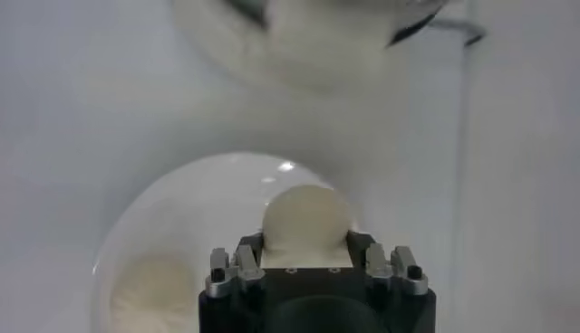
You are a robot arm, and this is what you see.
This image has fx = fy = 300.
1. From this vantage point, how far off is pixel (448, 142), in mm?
Looks like 439 mm.
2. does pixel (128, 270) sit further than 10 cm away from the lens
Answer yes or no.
yes
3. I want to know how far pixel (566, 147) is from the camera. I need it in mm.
That's 497 mm.
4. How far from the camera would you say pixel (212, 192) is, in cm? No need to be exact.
33 cm from the camera.
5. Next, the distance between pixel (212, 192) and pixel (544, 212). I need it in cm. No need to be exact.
Somewhere around 52 cm.
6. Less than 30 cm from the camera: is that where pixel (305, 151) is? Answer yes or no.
no
